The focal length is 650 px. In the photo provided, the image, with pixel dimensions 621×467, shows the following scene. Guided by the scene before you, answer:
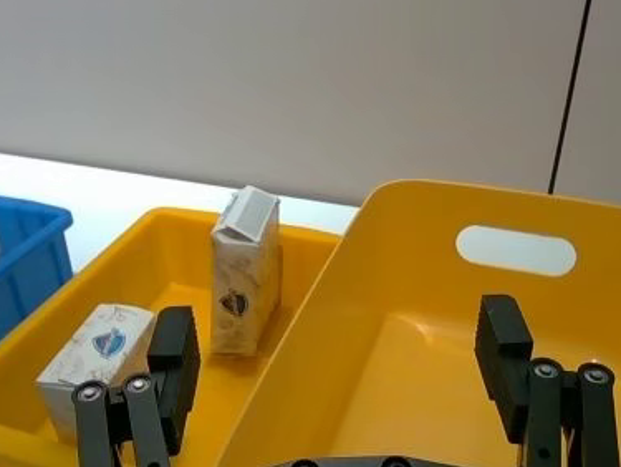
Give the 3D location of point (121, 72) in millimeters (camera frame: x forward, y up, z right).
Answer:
(632, 155, -182)

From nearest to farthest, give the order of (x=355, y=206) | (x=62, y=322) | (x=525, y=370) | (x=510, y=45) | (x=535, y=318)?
(x=525, y=370) → (x=62, y=322) → (x=535, y=318) → (x=510, y=45) → (x=355, y=206)

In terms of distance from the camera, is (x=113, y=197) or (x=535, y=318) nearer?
(x=535, y=318)

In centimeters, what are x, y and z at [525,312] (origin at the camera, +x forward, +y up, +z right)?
(45.4, -5.5, 15.1)

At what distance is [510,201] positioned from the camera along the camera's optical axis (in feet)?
1.38

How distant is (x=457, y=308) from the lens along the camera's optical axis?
0.47 meters

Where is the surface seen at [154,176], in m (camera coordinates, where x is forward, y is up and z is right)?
(0.692, 0.060, -0.165)

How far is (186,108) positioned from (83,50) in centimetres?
11.4

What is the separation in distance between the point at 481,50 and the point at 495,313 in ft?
1.26

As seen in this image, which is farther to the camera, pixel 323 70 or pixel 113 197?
pixel 113 197

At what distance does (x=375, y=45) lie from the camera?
53.7 centimetres

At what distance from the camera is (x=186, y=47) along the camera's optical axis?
1.948 ft

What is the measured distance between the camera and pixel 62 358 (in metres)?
0.31

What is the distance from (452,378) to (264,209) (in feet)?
0.56

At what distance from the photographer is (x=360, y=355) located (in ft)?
1.42

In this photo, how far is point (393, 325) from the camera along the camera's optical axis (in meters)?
0.48

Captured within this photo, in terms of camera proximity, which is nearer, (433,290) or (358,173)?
(433,290)

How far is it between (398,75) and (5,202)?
1.092 feet

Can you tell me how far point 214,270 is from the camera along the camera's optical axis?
42.1cm

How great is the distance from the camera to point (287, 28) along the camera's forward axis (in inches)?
21.77

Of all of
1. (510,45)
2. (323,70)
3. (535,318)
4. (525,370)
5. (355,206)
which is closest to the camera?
(525,370)

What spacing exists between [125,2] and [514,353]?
533mm

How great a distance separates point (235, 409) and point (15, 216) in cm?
24.5
